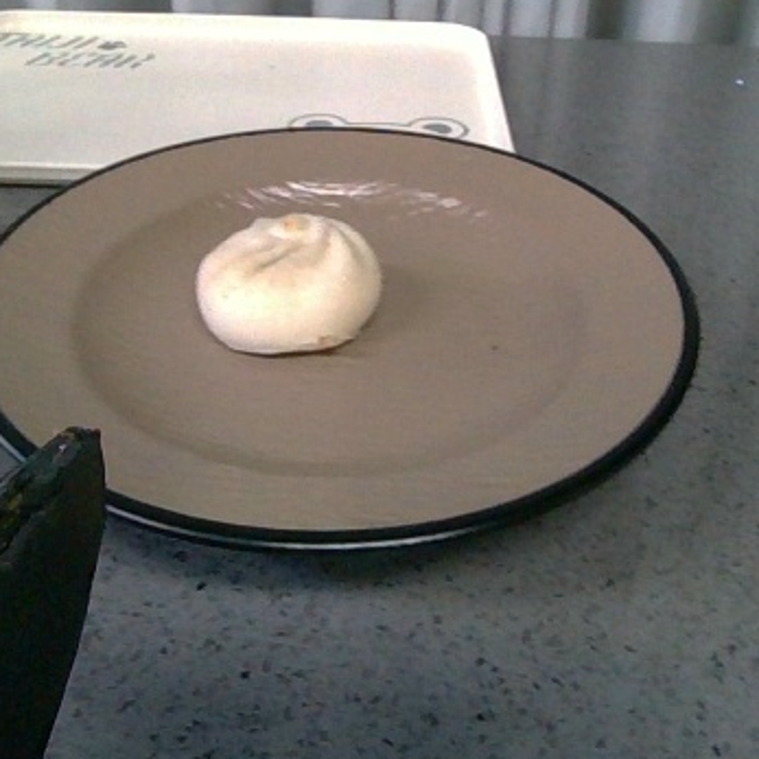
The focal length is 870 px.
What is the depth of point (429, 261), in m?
0.329
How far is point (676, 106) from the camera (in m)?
0.554
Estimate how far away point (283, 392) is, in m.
0.275
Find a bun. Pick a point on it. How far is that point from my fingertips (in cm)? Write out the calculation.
Where the fingertips would meet: pixel (436, 455), depth ≈ 10.0 cm
Bun: pixel (292, 283), depth ≈ 26.1 cm
Ahead = object depth − fingertip depth = 26.1 − 10.0 = 16.1 cm
Right of the fingertips ≈ -3.1 cm
Down from the fingertips ≈ -1.6 cm
Distance = √(ahead² + right² + down²) = √(16.1² + (-3.1)² + (-1.6)²) = 16.5 cm
